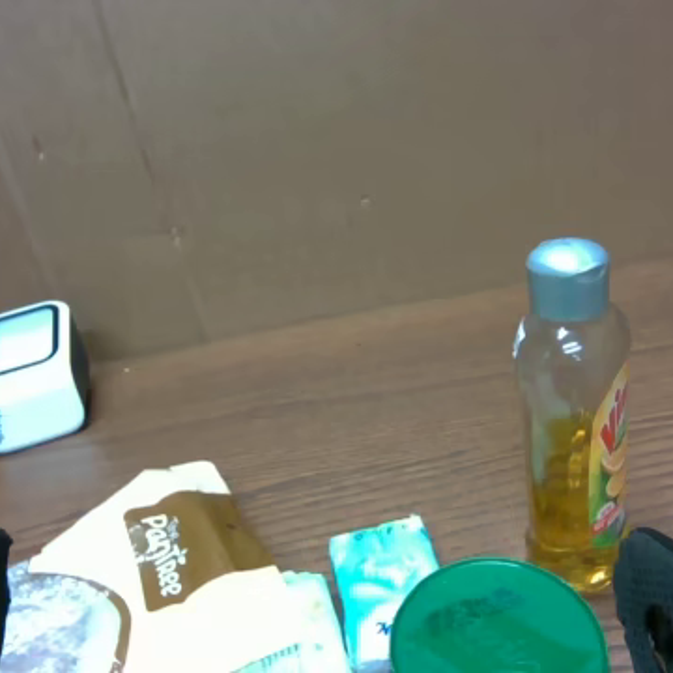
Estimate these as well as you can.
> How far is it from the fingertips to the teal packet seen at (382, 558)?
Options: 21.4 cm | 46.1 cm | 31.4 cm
21.4 cm
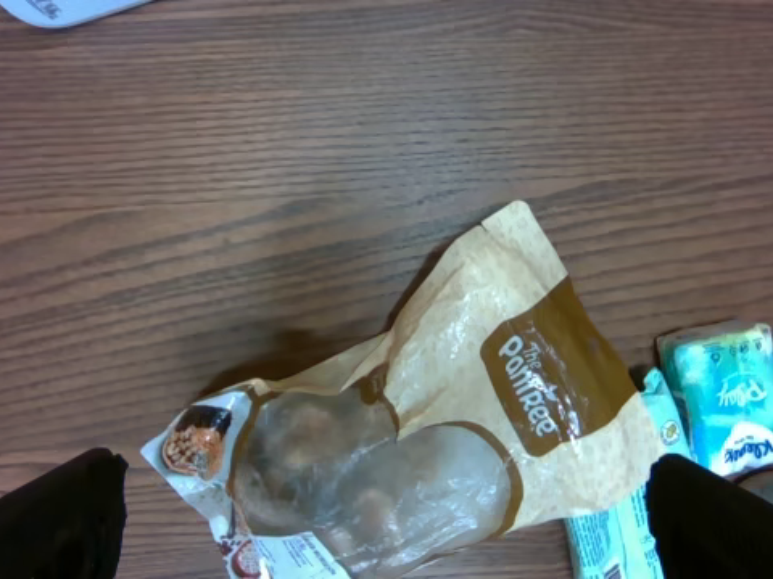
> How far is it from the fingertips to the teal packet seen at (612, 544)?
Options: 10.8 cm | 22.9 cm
22.9 cm
